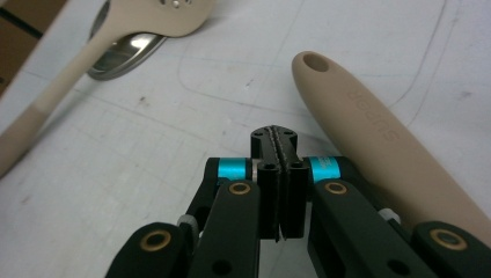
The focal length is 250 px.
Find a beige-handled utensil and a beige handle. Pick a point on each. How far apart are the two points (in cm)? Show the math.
Beige-handled utensil: pixel (168, 17), depth ~ 18.9 cm
Beige handle: pixel (372, 139), depth ~ 7.1 cm
Gap across the image ~ 13.1 cm
Depth gap = 18.9 - 7.1 = 11.8 cm
Distance = sqrt(gap across the image**2 + depth gap**2) = sqrt(13.1**2 + 11.8**2) = 17.6 cm
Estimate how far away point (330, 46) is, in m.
0.123
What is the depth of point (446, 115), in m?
0.089
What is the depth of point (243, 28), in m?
0.160
